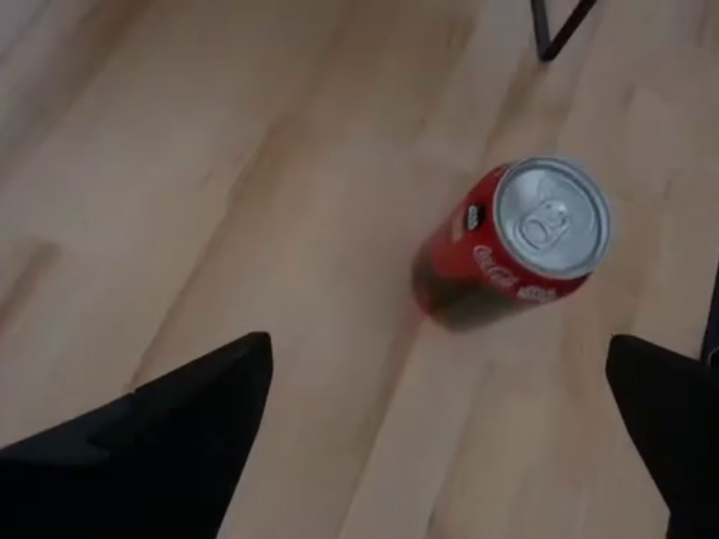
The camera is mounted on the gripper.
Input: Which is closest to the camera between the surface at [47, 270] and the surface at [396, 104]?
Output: the surface at [47, 270]
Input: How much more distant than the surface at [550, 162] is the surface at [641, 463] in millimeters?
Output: 96 millimeters
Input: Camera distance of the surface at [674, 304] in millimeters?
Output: 330 millimeters
